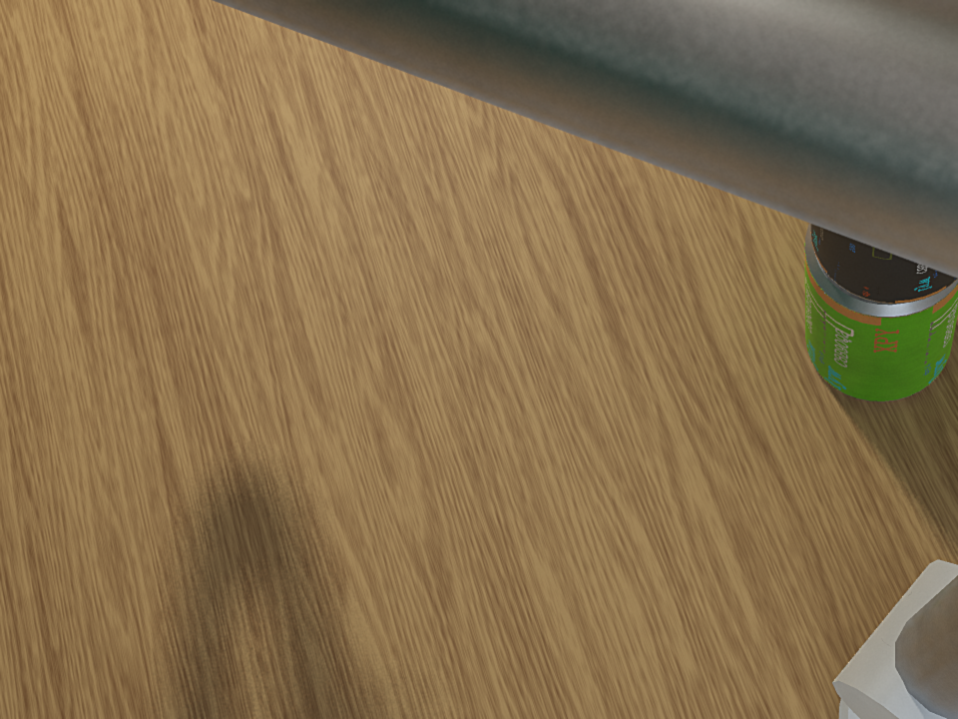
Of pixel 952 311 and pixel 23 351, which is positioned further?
pixel 23 351

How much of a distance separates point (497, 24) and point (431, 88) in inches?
25.49

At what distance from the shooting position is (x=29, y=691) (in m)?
0.82

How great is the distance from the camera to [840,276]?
693mm

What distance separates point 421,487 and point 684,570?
0.15m

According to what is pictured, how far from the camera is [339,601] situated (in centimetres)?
81.0

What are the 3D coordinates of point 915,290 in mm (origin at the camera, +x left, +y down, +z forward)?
(-193, -31, 683)

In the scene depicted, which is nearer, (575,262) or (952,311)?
(952,311)

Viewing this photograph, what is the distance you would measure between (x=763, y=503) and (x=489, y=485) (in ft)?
0.47

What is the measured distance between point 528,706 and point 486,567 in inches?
2.97

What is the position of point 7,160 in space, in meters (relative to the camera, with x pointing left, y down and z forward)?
(0.296, -0.125, 0.971)

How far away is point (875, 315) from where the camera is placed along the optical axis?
2.305ft

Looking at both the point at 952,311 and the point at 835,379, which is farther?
the point at 835,379

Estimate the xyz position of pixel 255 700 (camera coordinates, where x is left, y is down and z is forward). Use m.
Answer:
(0.115, 0.176, 0.797)

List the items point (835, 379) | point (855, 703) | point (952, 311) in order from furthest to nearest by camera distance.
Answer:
point (835, 379), point (952, 311), point (855, 703)

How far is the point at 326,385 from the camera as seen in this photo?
0.86 metres

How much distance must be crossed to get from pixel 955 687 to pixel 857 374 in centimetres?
26.9

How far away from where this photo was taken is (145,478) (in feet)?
2.83

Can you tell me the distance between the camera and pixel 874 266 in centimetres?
66.6

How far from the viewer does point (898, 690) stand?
22.85 inches

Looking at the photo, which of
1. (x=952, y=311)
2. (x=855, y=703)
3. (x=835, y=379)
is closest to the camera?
(x=855, y=703)

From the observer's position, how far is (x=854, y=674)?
597mm

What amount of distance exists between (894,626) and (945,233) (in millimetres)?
380
